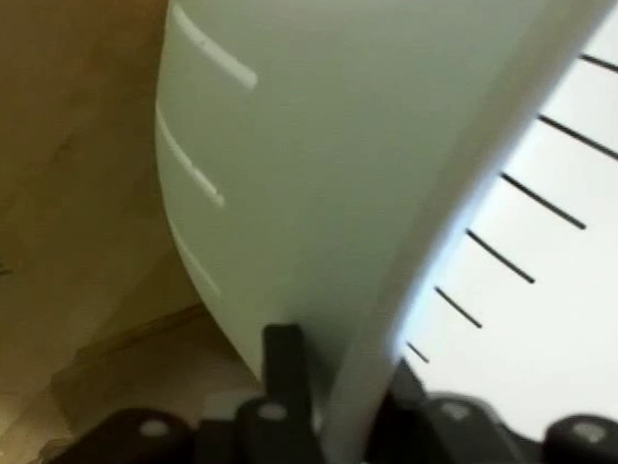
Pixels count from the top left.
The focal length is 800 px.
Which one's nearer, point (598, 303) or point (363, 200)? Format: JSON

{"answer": "point (363, 200)"}

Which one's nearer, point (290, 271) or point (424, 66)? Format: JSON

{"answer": "point (424, 66)"}

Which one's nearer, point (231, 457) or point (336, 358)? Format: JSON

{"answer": "point (231, 457)"}

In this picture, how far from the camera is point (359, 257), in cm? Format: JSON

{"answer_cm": 13.8}

